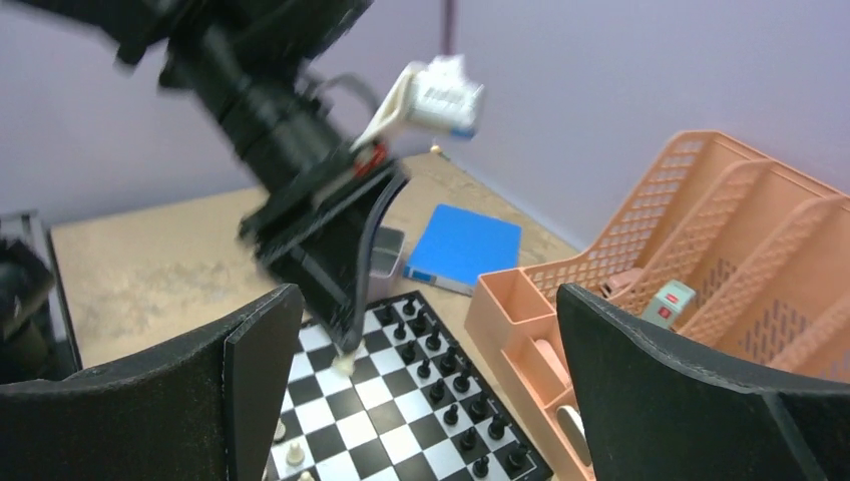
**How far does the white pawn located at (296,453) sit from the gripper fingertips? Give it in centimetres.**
32.4 centimeters

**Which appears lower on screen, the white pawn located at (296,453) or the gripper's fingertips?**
The white pawn located at (296,453)

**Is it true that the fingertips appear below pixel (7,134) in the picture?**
Yes

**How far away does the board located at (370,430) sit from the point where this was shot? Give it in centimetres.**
42.9 centimeters

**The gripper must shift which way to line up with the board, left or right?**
Left

